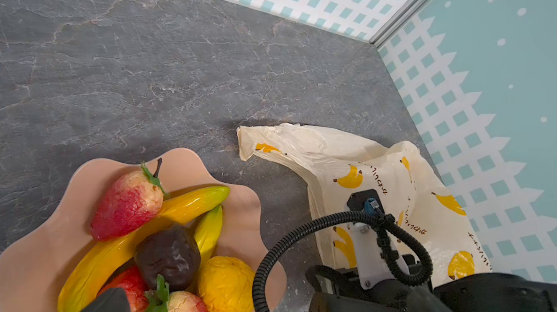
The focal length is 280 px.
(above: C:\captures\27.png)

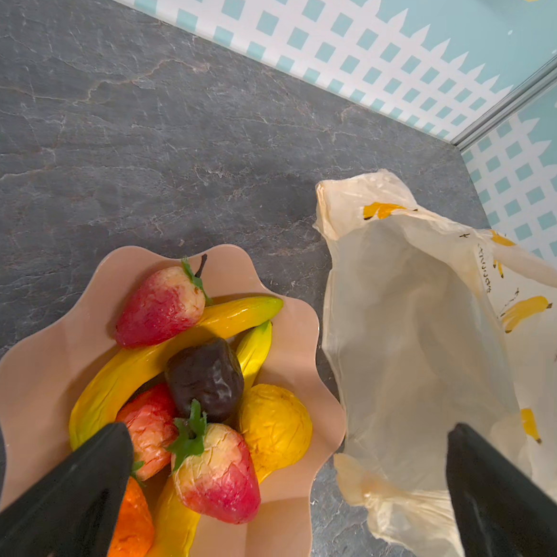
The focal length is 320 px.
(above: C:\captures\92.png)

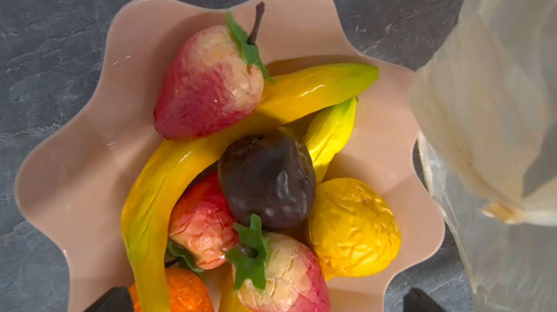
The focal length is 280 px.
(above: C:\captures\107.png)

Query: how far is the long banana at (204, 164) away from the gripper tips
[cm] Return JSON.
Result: {"result_cm": 10.8}
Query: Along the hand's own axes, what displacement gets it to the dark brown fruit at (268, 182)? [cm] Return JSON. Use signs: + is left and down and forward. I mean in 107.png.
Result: {"left_cm": -0.4, "down_cm": -0.3, "forward_cm": 6.6}
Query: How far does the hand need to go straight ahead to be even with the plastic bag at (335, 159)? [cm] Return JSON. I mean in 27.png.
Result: {"result_cm": 33.0}
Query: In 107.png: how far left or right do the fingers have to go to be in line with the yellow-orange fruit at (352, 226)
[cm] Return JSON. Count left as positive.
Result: {"left_cm": -5.4}
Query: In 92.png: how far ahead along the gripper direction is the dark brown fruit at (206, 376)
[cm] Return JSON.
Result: {"result_cm": 11.1}
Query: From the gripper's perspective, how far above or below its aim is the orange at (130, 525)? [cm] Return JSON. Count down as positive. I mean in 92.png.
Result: {"down_cm": 12.0}
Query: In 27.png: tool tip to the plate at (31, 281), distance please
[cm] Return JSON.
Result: {"result_cm": 23.6}
